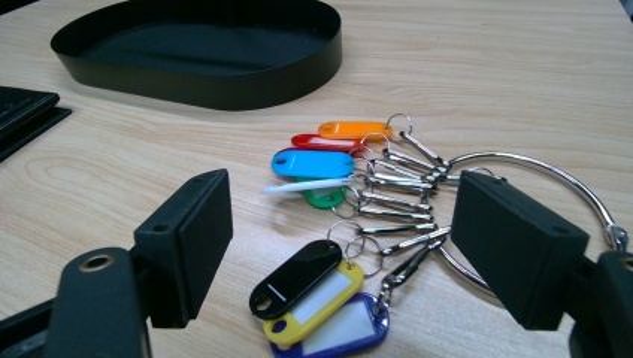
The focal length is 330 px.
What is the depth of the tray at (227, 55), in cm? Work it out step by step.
Physical size ≈ 24.8 cm
Edge pixels: (57, 55), (341, 55)
Size in pixels = 341 - 57 = 284 px
Distance from the camera = focal length * physical size / size in pixels = 330 * 24.8 / 284 = 28.8 cm
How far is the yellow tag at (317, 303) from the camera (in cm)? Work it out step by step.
Physical size ≈ 4.6 cm
Edge pixels: (271, 339), (360, 270)
Size in pixels = sqrt((360 - 271)^2 + (339 - 270)^2) = 113 px
Distance from the camera = focal length * physical size / size in pixels = 330 * 4.6 / 113 = 13.4 cm
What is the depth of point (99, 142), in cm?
23.4
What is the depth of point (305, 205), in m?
0.17
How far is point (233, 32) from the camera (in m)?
0.35
